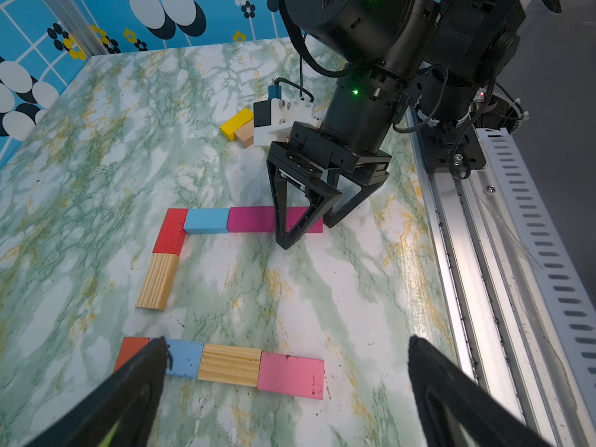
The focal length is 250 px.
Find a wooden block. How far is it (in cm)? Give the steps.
Location: (229, 364)
Opposite edges: (201, 360), (259, 368)
Size in the image = sqrt((259 - 201)^2 + (368 - 360)^2) = 59 px
True size: about 5.8 cm
Depth = focal length * true size / size in the image = 250 * 5.8 / 59 = 24.6 cm
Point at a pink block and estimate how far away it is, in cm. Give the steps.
Location: (288, 374)
Opposite edges: (259, 371), (323, 380)
Size in the image = sqrt((323 - 259)^2 + (380 - 371)^2) = 65 px
True size: about 5.9 cm
Depth = focal length * true size / size in the image = 250 * 5.9 / 65 = 22.7 cm
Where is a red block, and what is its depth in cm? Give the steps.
Location: (172, 235)
Opposite edges: (166, 253), (178, 208)
Size in the image = sqrt((178 - 166)^2 + (253 - 208)^2) = 47 px
True size: about 5.8 cm
Depth = focal length * true size / size in the image = 250 * 5.8 / 47 = 30.9 cm
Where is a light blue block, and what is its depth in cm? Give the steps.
Location: (207, 221)
Opposite edges: (185, 220), (227, 220)
Size in the image = 227 - 185 = 42 px
True size: about 5.7 cm
Depth = focal length * true size / size in the image = 250 * 5.7 / 42 = 33.9 cm
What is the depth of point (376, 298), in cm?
26.6
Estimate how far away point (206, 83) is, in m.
0.502
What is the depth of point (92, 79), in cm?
57.2
